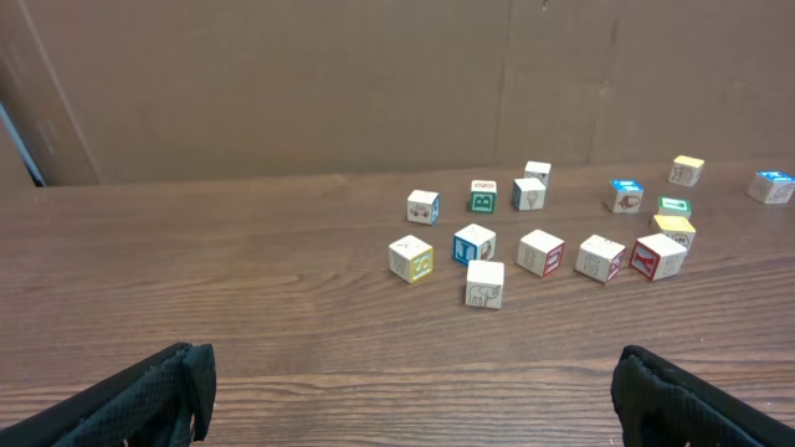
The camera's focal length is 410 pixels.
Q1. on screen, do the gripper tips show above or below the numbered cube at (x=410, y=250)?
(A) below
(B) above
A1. A

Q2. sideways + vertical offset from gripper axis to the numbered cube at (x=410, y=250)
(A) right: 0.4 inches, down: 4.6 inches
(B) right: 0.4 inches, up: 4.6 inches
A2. A

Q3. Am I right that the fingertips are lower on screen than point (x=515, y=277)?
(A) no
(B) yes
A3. B

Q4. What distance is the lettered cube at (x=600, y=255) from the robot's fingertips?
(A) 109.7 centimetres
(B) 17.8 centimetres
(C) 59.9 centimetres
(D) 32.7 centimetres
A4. D

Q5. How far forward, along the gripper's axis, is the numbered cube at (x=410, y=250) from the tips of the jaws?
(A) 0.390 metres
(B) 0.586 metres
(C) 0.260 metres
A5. C

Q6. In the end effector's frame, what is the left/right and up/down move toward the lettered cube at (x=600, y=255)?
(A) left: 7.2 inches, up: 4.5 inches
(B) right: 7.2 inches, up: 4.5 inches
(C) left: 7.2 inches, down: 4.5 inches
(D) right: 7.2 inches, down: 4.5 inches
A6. D

